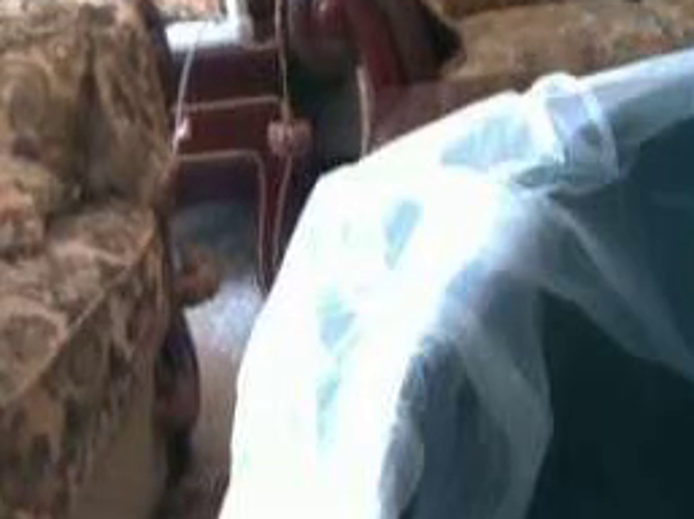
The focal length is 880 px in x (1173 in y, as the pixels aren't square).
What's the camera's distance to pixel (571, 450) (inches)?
approximately 8.4 in
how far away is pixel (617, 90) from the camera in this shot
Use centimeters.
approximately 20.3 cm
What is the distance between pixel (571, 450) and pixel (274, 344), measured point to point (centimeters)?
approximately 7.6 cm
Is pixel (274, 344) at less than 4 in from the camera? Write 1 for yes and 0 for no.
0
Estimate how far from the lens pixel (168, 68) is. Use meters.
approximately 1.566 m
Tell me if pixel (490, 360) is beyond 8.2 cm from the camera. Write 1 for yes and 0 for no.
1
